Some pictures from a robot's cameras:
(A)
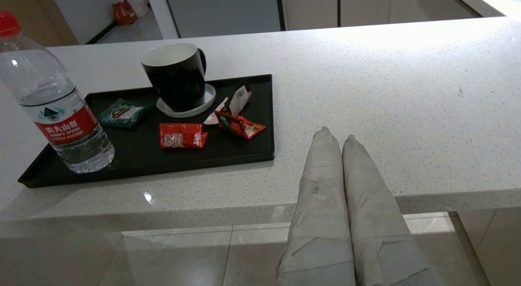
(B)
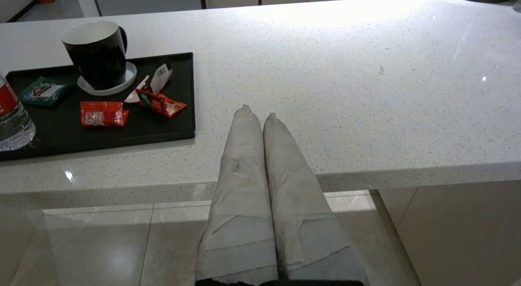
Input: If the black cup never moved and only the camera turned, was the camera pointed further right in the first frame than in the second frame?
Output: no
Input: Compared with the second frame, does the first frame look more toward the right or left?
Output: left
